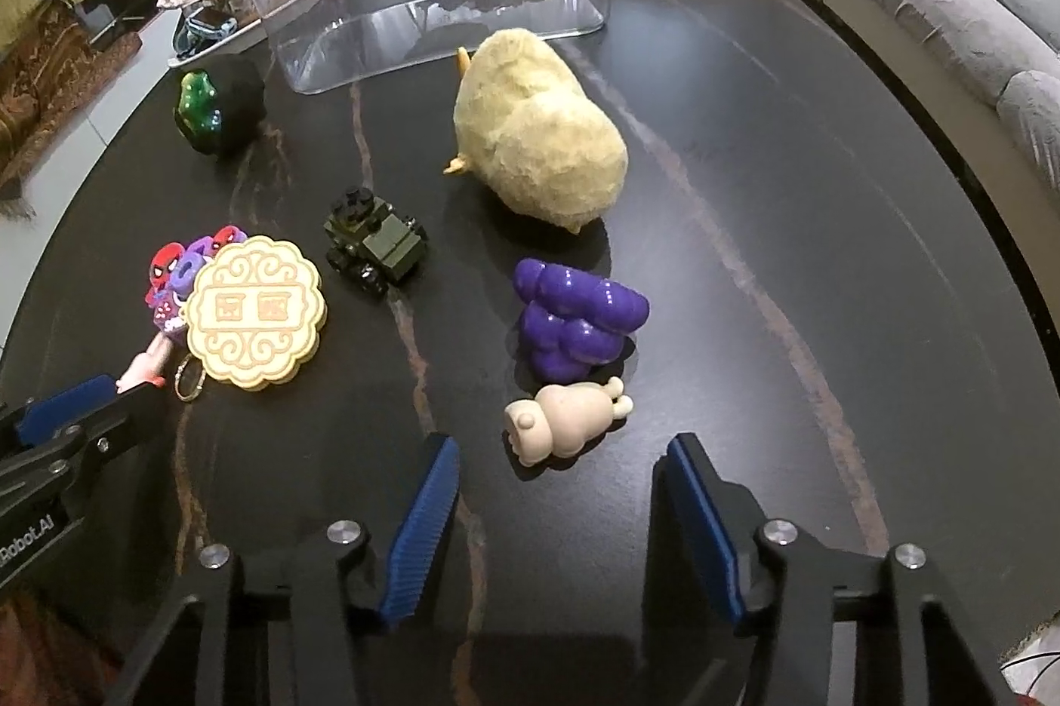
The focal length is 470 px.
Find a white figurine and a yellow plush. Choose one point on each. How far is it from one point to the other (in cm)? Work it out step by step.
White figurine: at (565, 416), depth ≈ 11.8 cm
Yellow plush: at (535, 140), depth ≈ 13.0 cm
Offset in the image plane ≈ 7.8 cm
Depth offset = 13.0 - 11.8 = 1.2 cm
Distance = sqrt(offset in the image plane^2 + depth offset^2) = sqrt(7.8^2 + 1.2^2) = 7.9 cm
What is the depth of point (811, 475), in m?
0.123
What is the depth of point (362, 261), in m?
0.154
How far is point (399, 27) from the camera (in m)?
0.225
